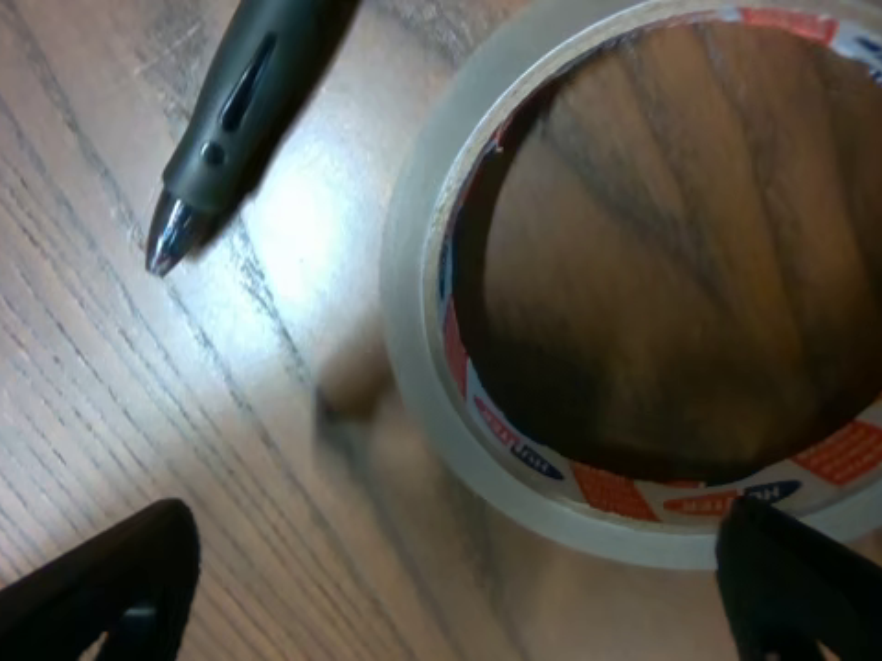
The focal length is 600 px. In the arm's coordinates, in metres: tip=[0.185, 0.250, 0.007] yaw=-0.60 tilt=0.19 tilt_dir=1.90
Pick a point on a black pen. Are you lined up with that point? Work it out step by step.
Black pen: pixel (276, 46)
Going straight down, the gripper lands at: (468, 477)
Error right in the image ≈ -0.027 m
Error up in the image ≈ 0.075 m
Image right, in the arm's axes = (cos(yaw), sin(yaw)) = (cos(-0.60), sin(-0.60)) = (0.825, -0.565)
Image up, in the arm's axes = (-sin(yaw), cos(yaw)) = (0.565, 0.825)
Move = error right · image right + error up · image up = -0.027 · (0.825, -0.565) + 0.075 · (0.565, 0.825) = (0.020, 0.077) m
Goal = tip + move = (0.185, 0.250) + (0.020, 0.077) = (0.205, 0.327) m
Distance to move = √(0.020² + 0.077²) = 0.080 m
Lined up (within 0.02 m)? 0.080 ≥ 0.02, so no
